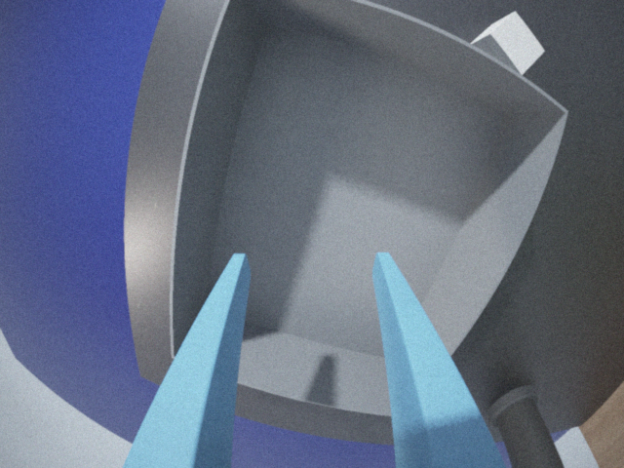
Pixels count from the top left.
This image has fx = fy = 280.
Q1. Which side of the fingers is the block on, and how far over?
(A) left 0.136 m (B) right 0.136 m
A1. B

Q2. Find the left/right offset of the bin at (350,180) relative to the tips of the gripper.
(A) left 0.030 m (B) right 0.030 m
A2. B

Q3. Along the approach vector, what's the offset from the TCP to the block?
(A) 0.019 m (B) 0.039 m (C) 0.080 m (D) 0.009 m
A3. C

